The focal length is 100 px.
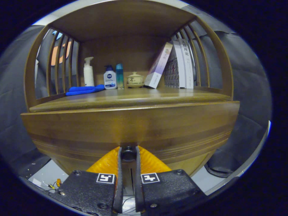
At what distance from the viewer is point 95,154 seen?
0.145 metres

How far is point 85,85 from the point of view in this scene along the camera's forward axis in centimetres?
37.1

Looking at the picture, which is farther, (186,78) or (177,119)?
(186,78)

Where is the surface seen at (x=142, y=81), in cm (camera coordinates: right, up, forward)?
(-0.4, 14.0, 43.7)

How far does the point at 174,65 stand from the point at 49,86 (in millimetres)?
476

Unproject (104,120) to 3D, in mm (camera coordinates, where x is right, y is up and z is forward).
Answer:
(-58, -21, 134)

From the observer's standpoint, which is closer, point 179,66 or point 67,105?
point 67,105

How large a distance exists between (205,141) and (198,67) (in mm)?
290

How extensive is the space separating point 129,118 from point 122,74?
371mm

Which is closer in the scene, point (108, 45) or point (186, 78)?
point (186, 78)

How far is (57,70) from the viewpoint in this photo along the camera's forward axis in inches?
8.77

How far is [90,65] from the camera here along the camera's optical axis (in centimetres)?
36.4

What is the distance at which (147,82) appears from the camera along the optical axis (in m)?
0.381

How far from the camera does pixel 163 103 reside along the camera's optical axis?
146 mm

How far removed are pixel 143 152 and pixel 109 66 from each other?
45.0 cm

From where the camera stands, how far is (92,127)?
13.4 cm

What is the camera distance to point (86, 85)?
36.9cm
